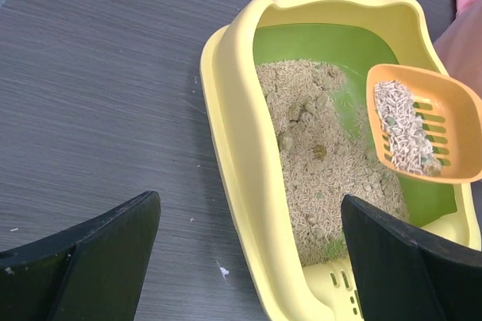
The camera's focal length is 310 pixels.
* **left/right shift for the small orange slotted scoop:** Right: 18 cm.
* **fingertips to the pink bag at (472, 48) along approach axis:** 27 cm.
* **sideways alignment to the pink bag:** Right: 27 cm.
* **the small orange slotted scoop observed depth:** 28 cm.
